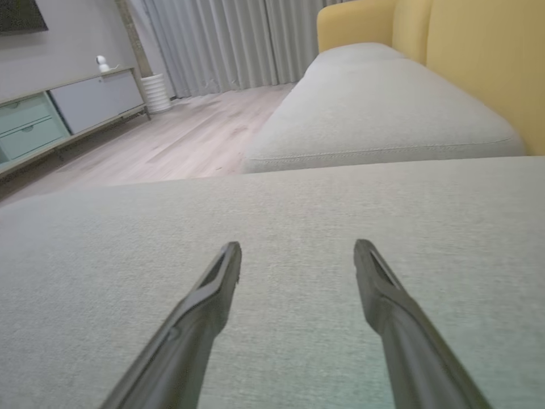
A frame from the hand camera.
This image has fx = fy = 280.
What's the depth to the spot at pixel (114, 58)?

about 297 cm

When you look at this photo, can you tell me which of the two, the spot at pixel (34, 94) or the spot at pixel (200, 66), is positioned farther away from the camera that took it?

the spot at pixel (200, 66)

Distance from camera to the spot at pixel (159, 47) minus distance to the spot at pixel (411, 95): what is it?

about 299 cm

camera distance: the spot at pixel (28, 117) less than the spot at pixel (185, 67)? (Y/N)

Y

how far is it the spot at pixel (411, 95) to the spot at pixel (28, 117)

about 226 cm

